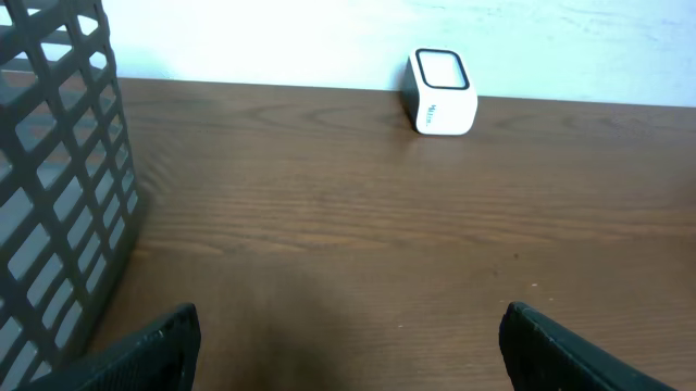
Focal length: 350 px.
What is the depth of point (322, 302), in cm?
29.6
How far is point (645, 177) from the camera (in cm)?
50.8
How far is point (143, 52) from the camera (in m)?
0.528
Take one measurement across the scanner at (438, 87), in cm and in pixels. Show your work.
Physical size ~ 13.4 cm
Endpoints: (438, 49), (438, 135)
Size in pixels = 135 - 49 = 86 px
